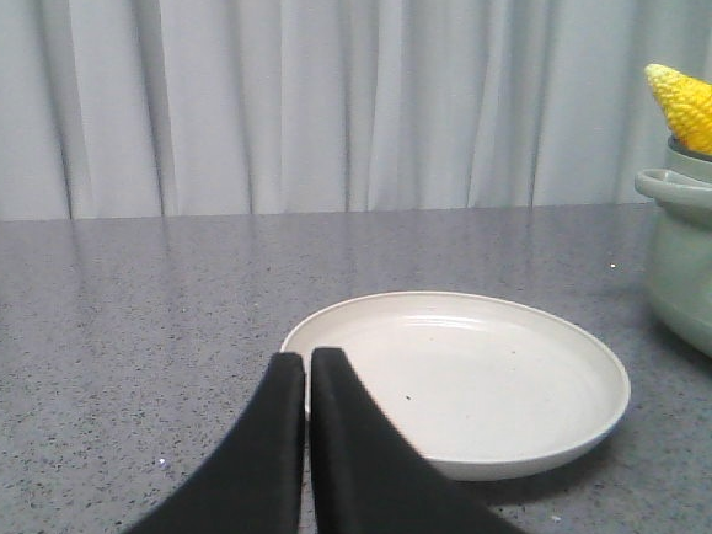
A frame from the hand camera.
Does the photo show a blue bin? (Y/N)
N
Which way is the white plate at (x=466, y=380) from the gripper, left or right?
right
